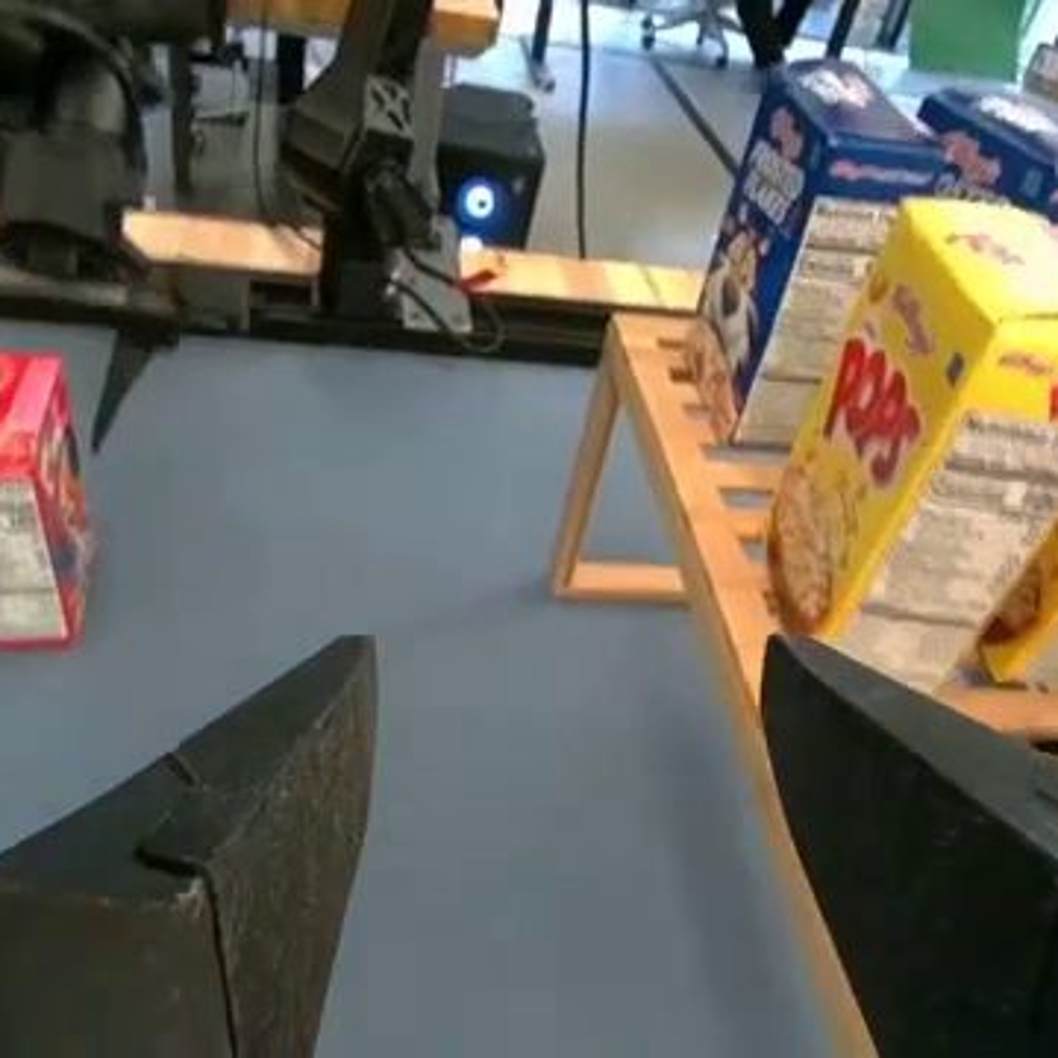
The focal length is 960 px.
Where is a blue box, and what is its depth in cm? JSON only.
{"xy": [844, 157], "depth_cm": 29.7}
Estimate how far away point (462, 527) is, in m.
0.570
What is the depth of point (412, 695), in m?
0.473
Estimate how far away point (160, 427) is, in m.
0.596
